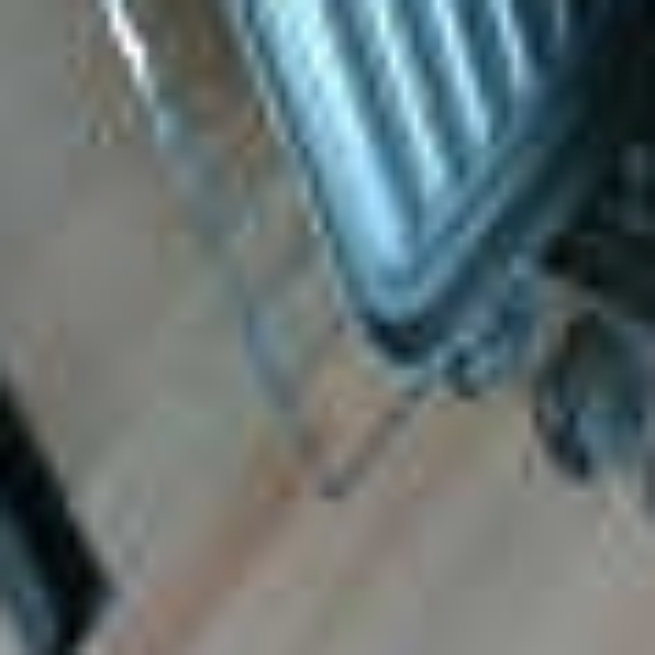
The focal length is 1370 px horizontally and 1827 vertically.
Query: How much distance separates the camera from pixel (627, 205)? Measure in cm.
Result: 46.4 cm
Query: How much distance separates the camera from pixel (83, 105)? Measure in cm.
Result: 48.1 cm
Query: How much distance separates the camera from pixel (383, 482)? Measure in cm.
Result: 58.8 cm
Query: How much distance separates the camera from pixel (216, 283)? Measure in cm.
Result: 52.1 cm
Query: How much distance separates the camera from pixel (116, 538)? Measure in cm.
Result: 51.4 cm
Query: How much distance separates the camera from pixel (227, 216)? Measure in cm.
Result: 52.2 cm
